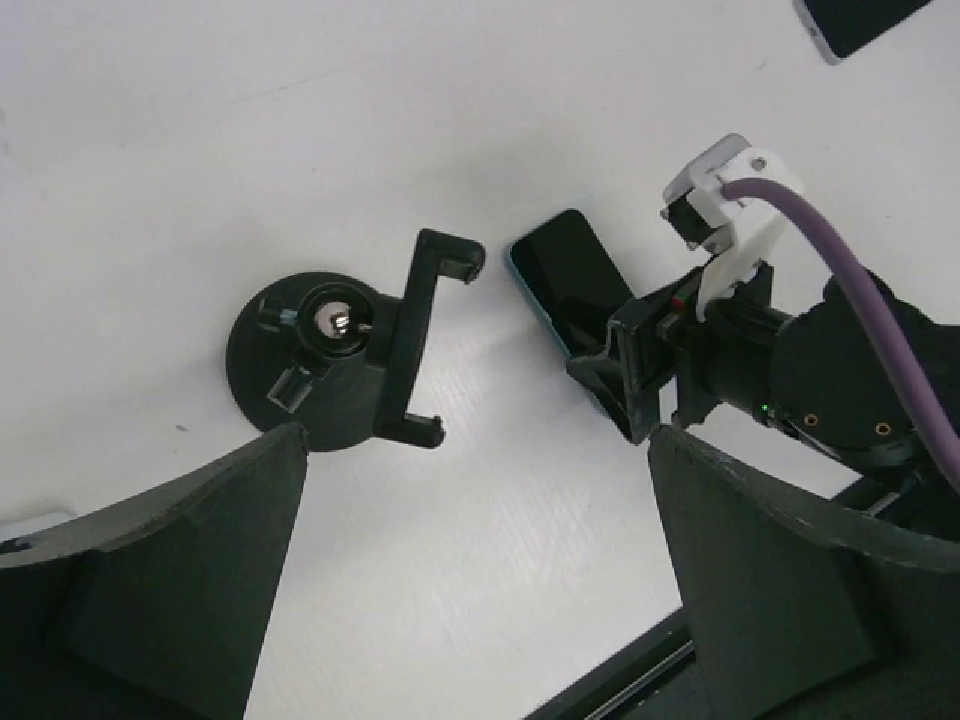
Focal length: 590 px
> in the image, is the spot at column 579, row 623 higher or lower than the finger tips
lower
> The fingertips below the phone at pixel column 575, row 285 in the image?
yes
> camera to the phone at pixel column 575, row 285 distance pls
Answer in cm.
41.7
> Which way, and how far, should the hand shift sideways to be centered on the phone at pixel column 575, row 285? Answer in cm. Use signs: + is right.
6.6
